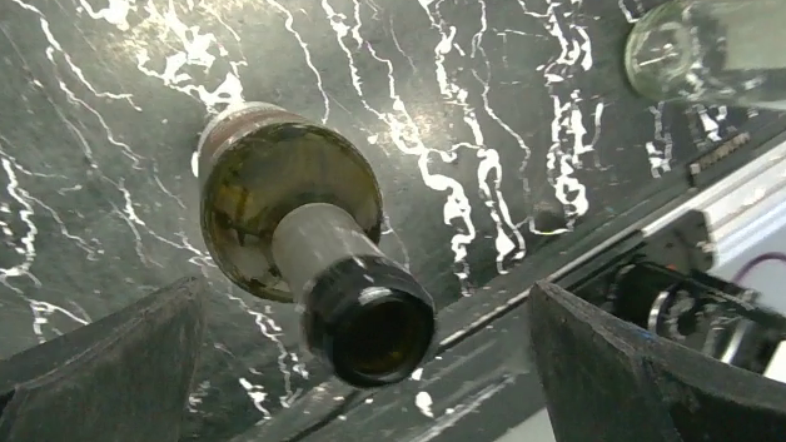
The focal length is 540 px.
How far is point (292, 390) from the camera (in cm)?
44.5
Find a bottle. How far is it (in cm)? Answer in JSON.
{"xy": [274, 203], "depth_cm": 19.3}
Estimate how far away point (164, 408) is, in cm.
11.9
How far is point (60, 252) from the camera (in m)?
0.36
